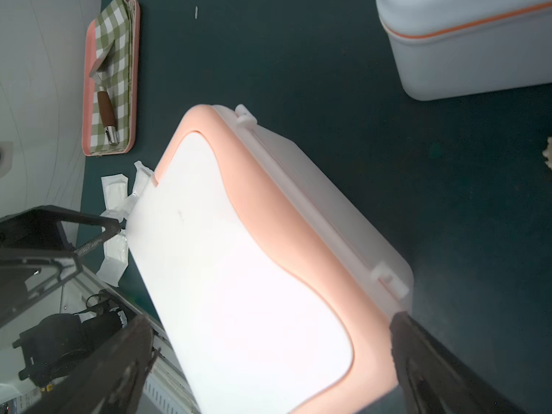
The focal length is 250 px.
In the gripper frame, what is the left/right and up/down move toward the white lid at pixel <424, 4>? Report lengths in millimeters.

73 mm right and 109 mm up

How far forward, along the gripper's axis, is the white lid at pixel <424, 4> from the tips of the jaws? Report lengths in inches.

3.0 in

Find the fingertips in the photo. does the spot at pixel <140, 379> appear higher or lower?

lower

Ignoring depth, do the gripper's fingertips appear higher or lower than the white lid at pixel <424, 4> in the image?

lower

